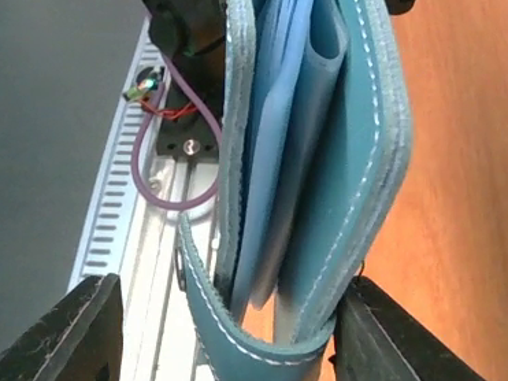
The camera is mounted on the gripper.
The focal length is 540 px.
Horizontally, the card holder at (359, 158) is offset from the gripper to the right.
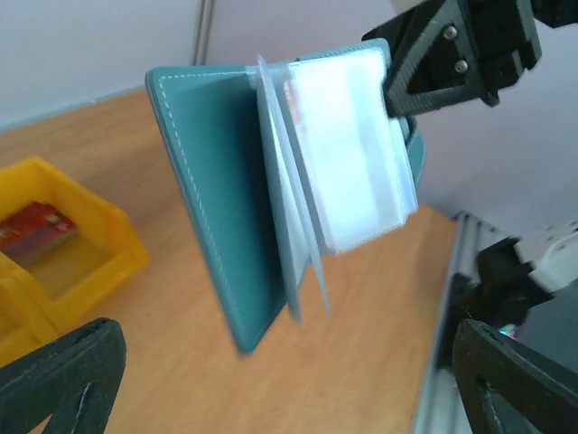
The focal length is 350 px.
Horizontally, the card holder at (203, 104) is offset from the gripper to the left.
